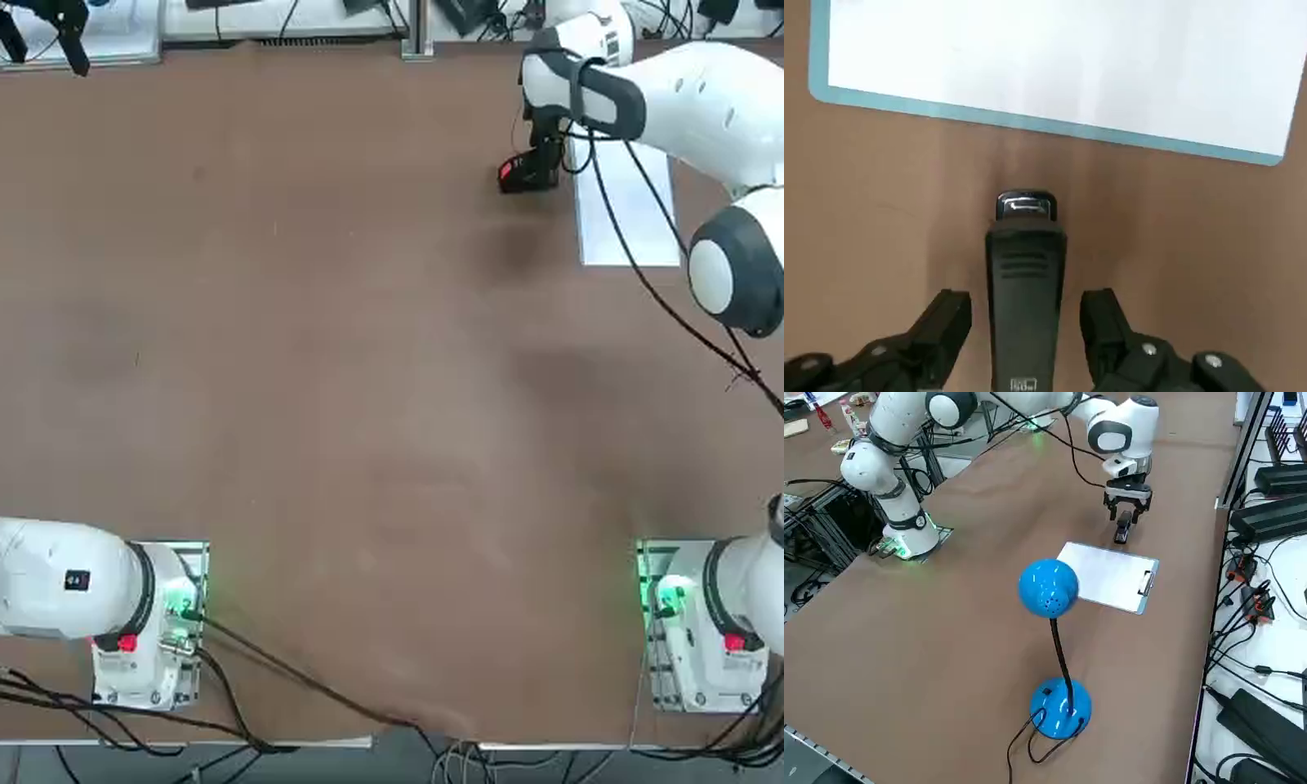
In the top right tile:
1. Along the viewing direction, how far away is the stapler at (1027, 246)?
5.1 inches
2. Find the distance between the paper at (1054, 65) and the camera.
7.7 inches
3. how far is it the stapler at (1027, 246) to the spot at pixel (1192, 248)
5.7 inches
4. The spot at pixel (868, 59) or the spot at pixel (1245, 240): which one is nearer the camera?
the spot at pixel (868, 59)
5. How far is the spot at pixel (1150, 363) from where the picture was taken?
3.5 inches
6. I'd like the distance from the camera to the spot at pixel (1073, 19).
7.6 inches
